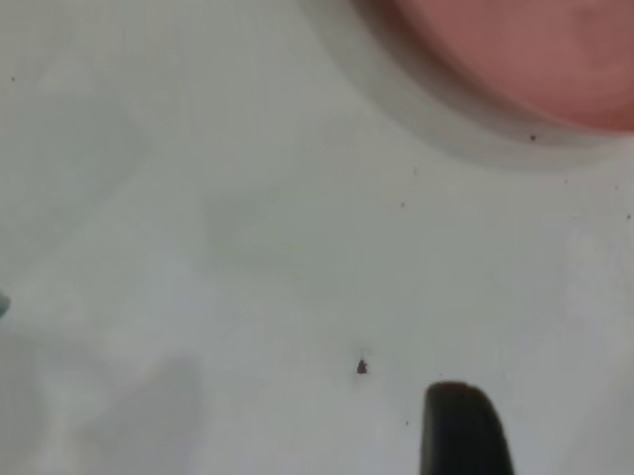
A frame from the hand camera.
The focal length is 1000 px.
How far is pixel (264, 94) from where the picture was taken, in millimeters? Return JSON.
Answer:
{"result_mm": 341}
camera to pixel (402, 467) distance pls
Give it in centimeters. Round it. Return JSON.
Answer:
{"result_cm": 34}
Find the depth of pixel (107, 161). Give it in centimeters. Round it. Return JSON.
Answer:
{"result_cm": 31}
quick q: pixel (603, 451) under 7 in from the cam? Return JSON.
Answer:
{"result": false}
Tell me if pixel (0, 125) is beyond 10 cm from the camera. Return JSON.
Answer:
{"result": true}
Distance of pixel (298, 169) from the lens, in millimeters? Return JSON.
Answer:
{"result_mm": 343}
